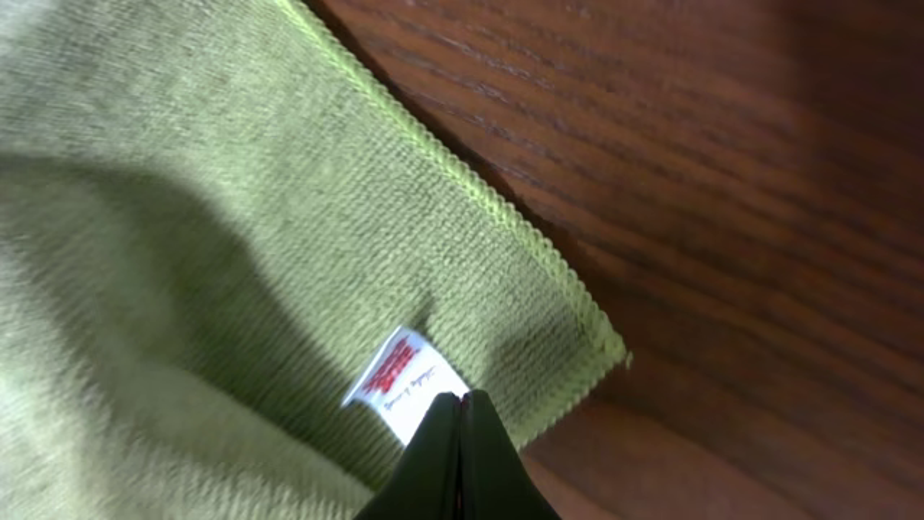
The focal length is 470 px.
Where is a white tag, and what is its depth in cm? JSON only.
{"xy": [409, 374], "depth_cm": 11.2}
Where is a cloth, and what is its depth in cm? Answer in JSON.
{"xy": [246, 218], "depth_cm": 11.8}
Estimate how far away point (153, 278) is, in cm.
11.5
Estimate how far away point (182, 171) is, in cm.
11.9
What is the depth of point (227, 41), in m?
0.116
